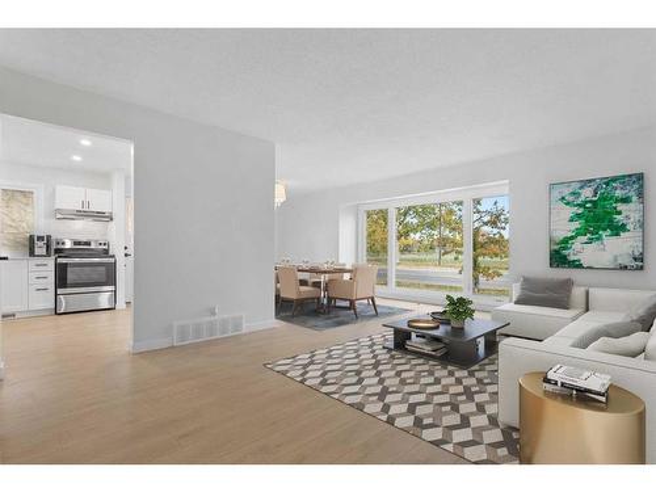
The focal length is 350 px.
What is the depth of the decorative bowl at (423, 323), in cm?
354.1
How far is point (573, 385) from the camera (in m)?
1.605
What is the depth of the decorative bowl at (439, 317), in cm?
371.8
